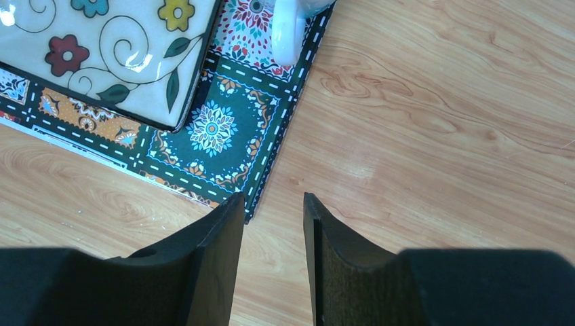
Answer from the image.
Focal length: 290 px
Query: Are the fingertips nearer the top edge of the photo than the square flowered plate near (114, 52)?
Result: No.
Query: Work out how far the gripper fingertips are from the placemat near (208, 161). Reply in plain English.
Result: 153 millimetres in a straight line.
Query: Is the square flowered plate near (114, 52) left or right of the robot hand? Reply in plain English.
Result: Pretty sure it's left.
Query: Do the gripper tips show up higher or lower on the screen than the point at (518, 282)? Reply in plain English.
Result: The gripper tips are higher in the picture.
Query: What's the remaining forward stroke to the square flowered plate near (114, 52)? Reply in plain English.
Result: Roughly 165 millimetres.
